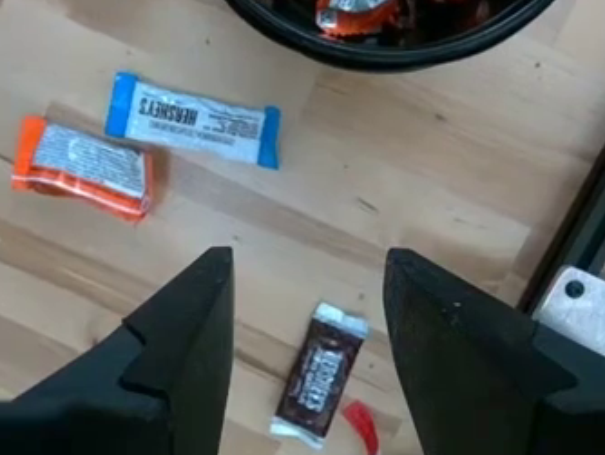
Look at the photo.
### If I'm looking through this camera, how far away is the orange bar @ column 82, row 169, in cm? Leave out the unit.
31.2

### Find the true width of the dark brown bar @ column 317, row 376. In cm, please. Leave out the unit.
3.2

### The length of the dark brown bar @ column 317, row 376 is what, in cm? Leave out the unit.
7.7

### Find the depth of the dark brown bar @ column 317, row 376. In cm, please. Leave out the unit.
32.8

### how far is the blue-and-white bar @ column 192, row 122 from the dark brown bar @ column 317, row 376 in real life
In cm, please. Leave out the unit.
15.6

